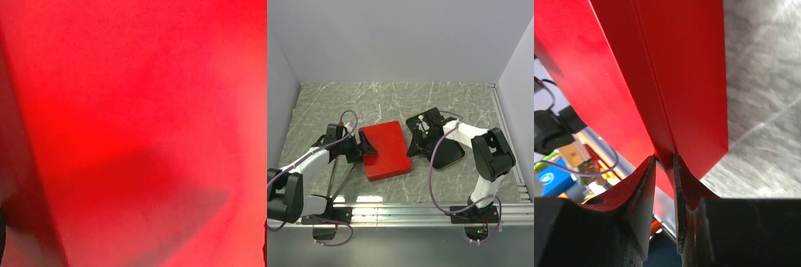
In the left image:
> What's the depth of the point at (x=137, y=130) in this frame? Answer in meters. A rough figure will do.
Depth: 0.11 meters.
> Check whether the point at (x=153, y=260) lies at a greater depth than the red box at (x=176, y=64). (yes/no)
yes
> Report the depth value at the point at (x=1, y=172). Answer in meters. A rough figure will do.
Close to 0.12 meters.
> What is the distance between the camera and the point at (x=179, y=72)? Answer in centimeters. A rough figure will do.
The point at (x=179, y=72) sits about 12 centimeters away.
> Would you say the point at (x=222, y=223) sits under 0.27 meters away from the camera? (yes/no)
yes
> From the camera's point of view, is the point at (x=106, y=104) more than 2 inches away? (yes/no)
yes
